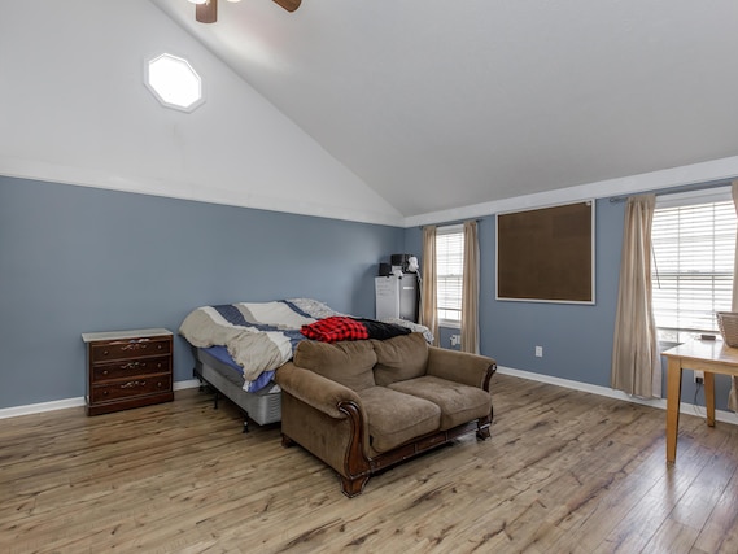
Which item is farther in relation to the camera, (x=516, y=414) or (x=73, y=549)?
(x=516, y=414)

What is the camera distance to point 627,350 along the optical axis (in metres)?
4.05

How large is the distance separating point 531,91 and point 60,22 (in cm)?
436

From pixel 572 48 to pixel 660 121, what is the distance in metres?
1.10

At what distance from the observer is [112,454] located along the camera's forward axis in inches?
103

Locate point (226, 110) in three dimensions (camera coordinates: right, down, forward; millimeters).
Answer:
(-1715, -1987, 4529)

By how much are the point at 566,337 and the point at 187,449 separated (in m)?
4.09

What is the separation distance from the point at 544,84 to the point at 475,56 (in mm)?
622

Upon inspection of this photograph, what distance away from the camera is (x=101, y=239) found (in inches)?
146

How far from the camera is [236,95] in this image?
4.62m

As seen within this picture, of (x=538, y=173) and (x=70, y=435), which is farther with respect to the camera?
(x=538, y=173)

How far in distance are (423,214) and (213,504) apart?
5047 mm

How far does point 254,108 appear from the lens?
15.7 feet

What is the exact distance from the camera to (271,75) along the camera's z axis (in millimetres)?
4377

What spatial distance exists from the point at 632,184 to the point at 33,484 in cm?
551

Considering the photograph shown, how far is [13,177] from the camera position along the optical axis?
3.28 m

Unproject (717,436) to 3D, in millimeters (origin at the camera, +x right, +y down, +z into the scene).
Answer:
(2741, 1257, 3169)

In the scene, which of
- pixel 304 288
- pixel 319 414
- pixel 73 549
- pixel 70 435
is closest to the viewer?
pixel 73 549

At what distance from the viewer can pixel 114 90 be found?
3.76 meters

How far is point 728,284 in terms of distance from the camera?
3.59 meters

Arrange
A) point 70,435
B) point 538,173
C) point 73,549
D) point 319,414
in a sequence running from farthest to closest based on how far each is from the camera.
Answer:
point 538,173 > point 70,435 > point 319,414 > point 73,549

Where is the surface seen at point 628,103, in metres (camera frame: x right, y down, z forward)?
(2.10, -1.41, 3.23)

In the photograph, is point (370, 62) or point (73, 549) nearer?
point (73, 549)
